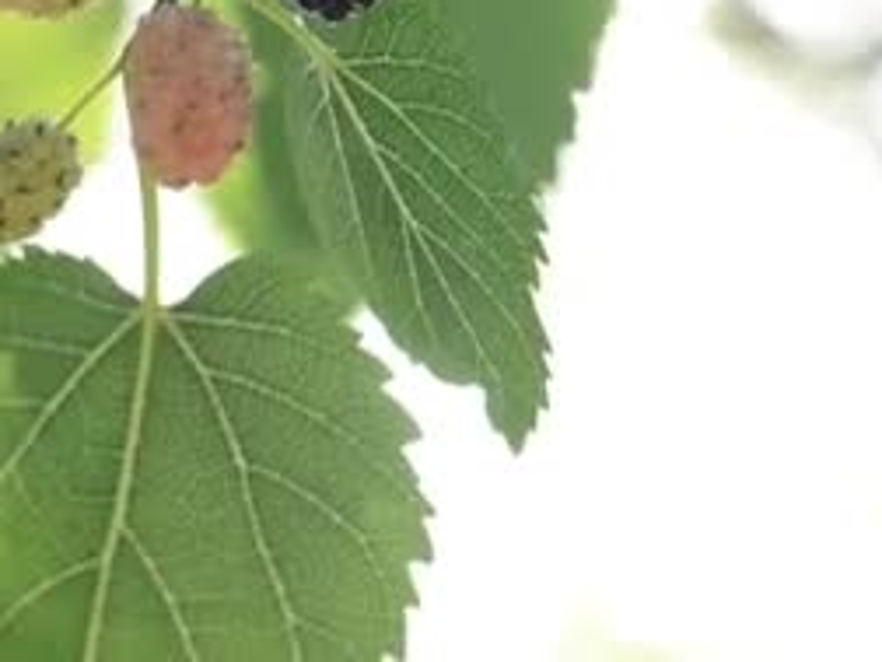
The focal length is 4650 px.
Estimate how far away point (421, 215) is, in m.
0.482
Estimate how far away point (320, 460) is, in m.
0.494
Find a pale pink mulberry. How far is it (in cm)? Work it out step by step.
Location: (187, 96)
Edges: (183, 8), (190, 183)
Size in the image = √((190 - 183)² + (183 - 8)²) = 175 px
Actual size ≈ 1.7 cm
Depth = focal length × actual size / size in the image = 4650 × 1.7 / 175 = 45.2 cm
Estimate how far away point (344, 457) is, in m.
0.495
